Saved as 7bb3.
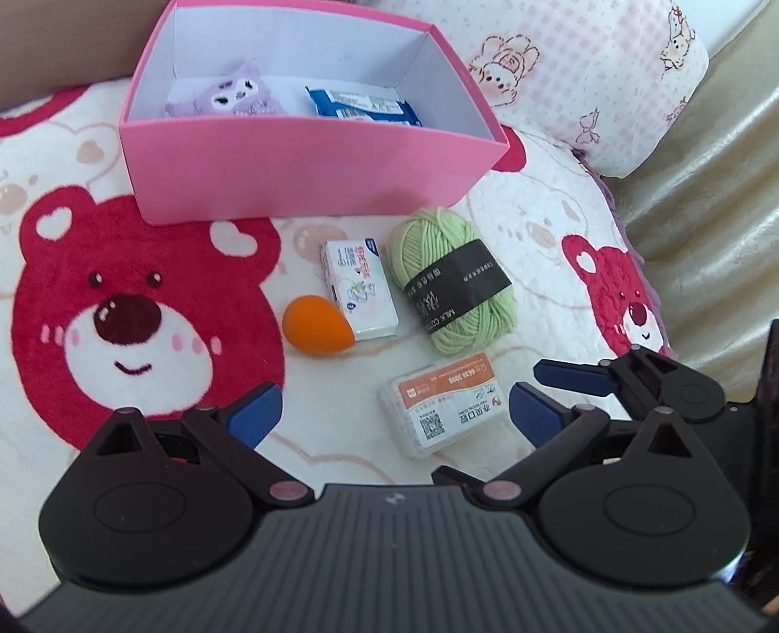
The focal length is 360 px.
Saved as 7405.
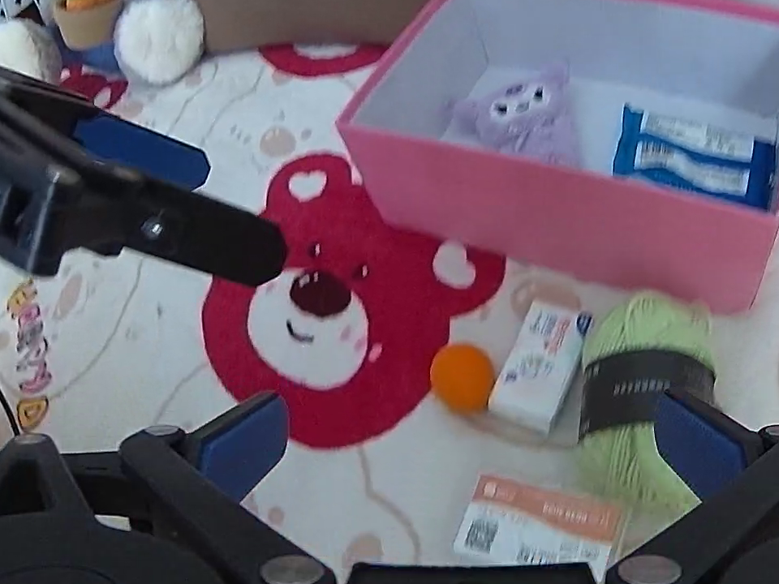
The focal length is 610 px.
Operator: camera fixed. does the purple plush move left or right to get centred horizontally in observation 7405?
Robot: left
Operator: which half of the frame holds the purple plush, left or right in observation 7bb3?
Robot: left
